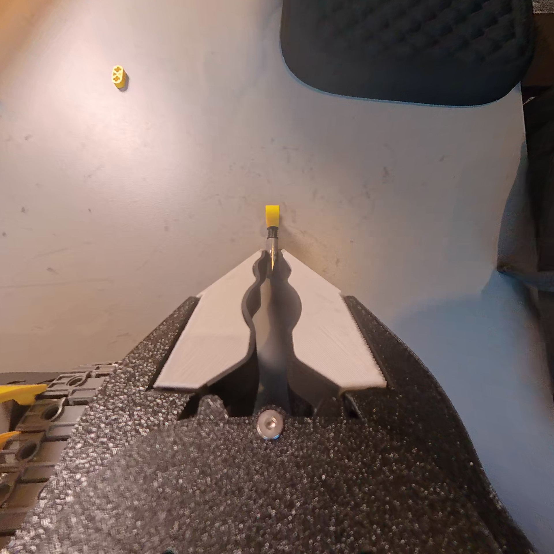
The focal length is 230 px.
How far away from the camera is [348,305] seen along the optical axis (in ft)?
0.30

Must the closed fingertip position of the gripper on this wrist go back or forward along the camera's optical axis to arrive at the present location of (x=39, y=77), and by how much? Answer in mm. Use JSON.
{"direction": "forward", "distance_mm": 20}

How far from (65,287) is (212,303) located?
124 mm

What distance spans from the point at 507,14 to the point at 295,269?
24.5 cm

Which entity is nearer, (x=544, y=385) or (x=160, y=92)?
(x=544, y=385)

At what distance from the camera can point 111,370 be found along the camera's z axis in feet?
0.37

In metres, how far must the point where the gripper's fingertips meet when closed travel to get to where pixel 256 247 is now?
0.01

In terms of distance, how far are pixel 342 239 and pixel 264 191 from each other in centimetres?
6.4

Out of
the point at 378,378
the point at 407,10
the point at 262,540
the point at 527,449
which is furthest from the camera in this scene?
the point at 407,10

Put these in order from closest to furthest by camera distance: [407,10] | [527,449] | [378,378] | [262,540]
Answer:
1. [262,540]
2. [378,378]
3. [527,449]
4. [407,10]

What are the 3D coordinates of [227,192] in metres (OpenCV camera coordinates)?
(-0.035, -0.059, 0.162)

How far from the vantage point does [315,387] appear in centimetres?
6.9

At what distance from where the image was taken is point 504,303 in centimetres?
15.3

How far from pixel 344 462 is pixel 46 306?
0.620 feet

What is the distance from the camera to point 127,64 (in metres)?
0.18

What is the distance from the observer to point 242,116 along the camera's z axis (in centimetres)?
17.2

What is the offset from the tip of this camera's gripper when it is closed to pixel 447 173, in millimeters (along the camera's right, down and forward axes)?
(123, -60, 15)

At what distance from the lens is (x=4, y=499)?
74 millimetres

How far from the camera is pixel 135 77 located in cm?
17.5

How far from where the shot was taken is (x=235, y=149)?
0.551 ft

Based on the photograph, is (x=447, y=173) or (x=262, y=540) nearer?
(x=262, y=540)

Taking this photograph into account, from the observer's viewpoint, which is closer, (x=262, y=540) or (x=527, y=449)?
(x=262, y=540)

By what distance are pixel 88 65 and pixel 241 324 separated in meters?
0.24

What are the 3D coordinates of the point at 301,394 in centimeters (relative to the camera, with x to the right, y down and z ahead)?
(0.8, 3.9, 7.7)

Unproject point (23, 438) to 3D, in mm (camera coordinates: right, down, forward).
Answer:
(-95, 61, 87)

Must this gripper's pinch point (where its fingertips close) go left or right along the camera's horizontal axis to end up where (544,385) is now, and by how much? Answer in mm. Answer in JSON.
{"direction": "right", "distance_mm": 167}

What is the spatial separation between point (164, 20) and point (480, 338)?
329mm
